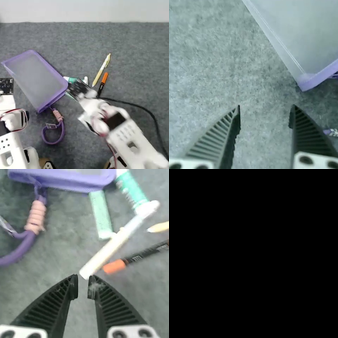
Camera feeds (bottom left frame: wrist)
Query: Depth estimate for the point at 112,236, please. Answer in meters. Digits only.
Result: 0.198
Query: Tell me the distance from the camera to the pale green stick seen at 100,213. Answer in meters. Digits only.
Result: 0.195
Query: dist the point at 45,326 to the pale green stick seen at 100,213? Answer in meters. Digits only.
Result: 0.149
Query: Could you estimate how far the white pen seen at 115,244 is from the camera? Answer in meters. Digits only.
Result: 0.198
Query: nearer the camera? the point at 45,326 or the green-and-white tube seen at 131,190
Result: point at 45,326
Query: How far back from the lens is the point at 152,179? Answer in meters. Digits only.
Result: 0.228
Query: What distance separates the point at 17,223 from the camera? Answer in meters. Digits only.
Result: 0.199
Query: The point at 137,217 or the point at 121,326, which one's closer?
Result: point at 121,326
